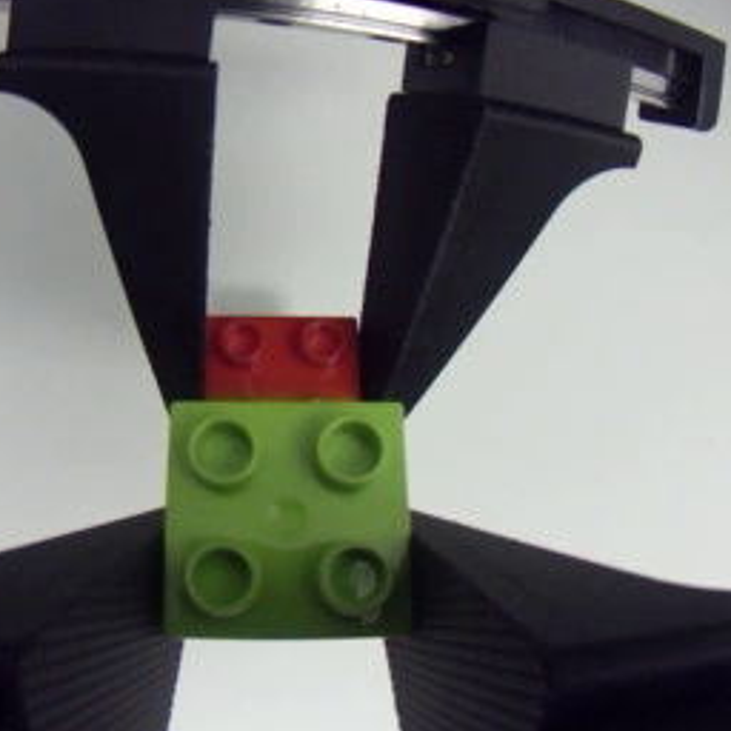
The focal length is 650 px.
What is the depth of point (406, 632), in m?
0.078
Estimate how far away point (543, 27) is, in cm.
9.5
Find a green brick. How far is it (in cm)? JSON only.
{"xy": [289, 521], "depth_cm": 8.2}
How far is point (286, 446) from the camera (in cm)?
8.8
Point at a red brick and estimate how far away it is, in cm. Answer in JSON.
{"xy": [284, 355], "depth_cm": 12.9}
